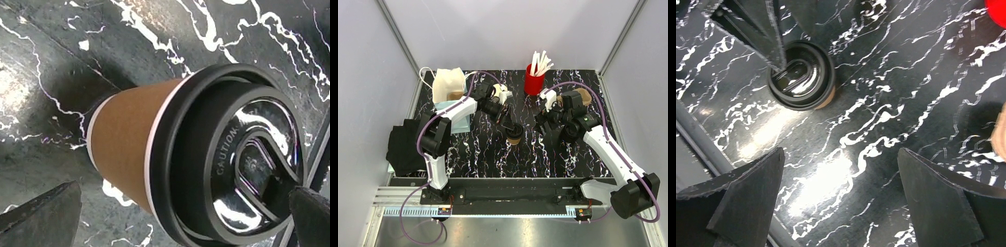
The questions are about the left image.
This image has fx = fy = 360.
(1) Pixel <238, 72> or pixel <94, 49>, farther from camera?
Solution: pixel <94, 49>
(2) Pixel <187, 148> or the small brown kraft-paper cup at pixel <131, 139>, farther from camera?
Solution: small brown kraft-paper cup at pixel <131, 139>
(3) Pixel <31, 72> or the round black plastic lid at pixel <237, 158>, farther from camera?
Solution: pixel <31, 72>
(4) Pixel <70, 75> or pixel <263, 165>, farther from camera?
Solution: pixel <70, 75>
